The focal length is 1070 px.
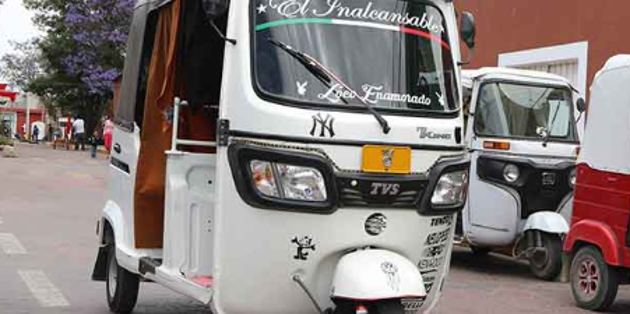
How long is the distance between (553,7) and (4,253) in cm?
885

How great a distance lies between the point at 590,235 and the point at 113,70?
38.7 m

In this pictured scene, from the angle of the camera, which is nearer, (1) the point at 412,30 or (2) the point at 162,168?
(1) the point at 412,30

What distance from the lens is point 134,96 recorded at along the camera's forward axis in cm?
719

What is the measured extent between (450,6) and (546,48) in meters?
10.1

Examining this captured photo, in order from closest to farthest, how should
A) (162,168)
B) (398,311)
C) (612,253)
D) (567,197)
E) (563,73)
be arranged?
(398,311) < (162,168) < (612,253) < (567,197) < (563,73)

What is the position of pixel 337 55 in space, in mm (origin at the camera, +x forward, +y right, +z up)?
(5653, 118, 539)

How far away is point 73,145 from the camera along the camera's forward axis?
58332 millimetres

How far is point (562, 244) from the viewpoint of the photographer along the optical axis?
10.5m

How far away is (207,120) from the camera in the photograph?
22.2 ft

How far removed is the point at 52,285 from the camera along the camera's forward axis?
8589 mm

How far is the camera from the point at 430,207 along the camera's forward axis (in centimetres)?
566

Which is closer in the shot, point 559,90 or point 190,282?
point 190,282

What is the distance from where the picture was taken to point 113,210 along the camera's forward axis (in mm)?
7527

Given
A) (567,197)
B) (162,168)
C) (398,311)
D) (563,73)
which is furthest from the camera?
(563,73)

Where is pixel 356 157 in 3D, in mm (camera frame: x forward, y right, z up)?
(5442, 214, 0)

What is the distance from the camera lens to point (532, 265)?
10.7 metres

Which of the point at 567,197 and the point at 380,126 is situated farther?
the point at 567,197

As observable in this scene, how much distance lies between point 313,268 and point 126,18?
4128cm

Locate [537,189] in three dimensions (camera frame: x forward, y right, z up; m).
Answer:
(10.76, 2.26, -0.33)

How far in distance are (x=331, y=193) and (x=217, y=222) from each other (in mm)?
623

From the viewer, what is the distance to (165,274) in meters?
6.42

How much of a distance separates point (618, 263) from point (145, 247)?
380 centimetres
